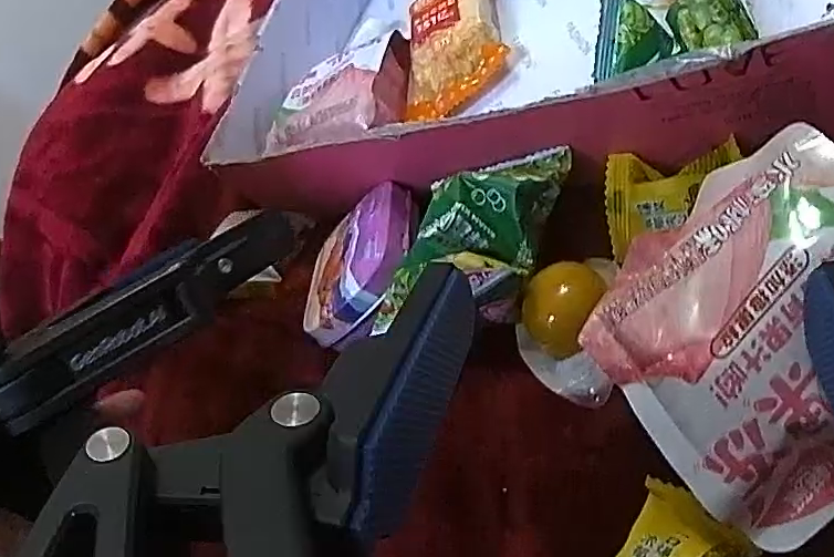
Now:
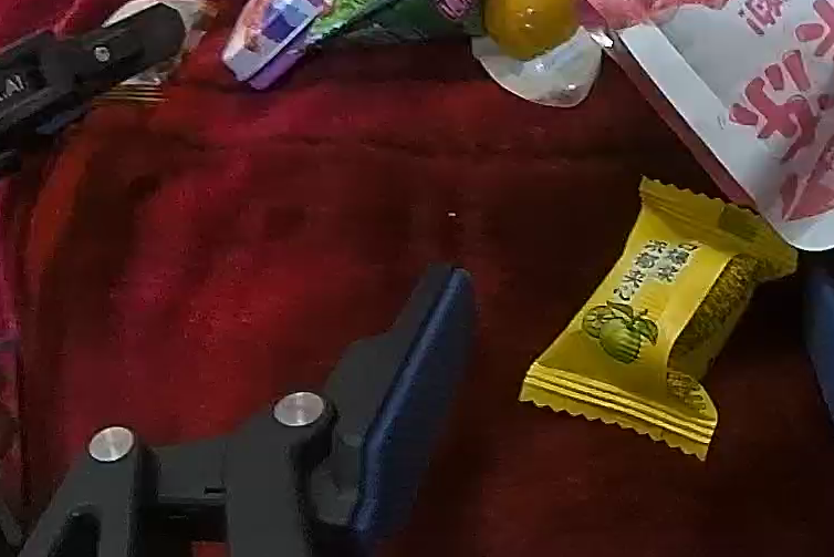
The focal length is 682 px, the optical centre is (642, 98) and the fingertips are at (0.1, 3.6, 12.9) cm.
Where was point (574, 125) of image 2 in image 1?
[596, 427]
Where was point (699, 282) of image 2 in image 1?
out of view
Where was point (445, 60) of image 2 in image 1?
[493, 349]
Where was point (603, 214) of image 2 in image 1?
[618, 500]
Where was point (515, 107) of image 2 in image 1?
[551, 403]
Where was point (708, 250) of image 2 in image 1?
[690, 543]
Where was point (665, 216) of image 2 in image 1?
[665, 503]
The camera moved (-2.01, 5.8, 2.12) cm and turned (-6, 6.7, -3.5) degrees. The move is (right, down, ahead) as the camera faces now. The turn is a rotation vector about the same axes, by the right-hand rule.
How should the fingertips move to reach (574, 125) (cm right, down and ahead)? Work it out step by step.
Match in image 1: (596, 427)
Lens distortion: too large to triangulate
Estimated depth ≈ 14.1 cm
Right of the camera = (x − centre x) × depth ÷ focal length = (574 − 642) × 14.1 ÷ 682 = -1.4 cm
Down from the camera = (y − centre y) × depth ÷ focal length = (125 − 98) × 14.1 ÷ 682 = 0.6 cm
From the fingertips = (right, down, depth) − fingertips = (-1.4, 0.6, 14.1) − (0.1, 3.6, 12.9) = (-1.5, -3.0, 1.2) cm
If I closed now, would that point be between the fingertips? no
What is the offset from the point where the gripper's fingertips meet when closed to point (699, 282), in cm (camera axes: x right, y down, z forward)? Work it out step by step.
Match in image 1: out of view, so can't triangulate
Estimated depth ≈ 10.6 cm
Right of the camera = (x − centre x) × depth ÷ focal length = (699 − 642) × 10.6 ÷ 682 = 0.9 cm
Down from the camera = (y − centre y) × depth ÷ focal length = (282 − 98) × 10.6 ÷ 682 = 2.9 cm
From the fingertips = (right, down, depth) − fingertips = (0.9, 2.9, 10.6) − (0.1, 3.6, 12.9) = (0.8, -0.7, -2.3) cm
If I closed now, would that point be between the fingertips? maybe
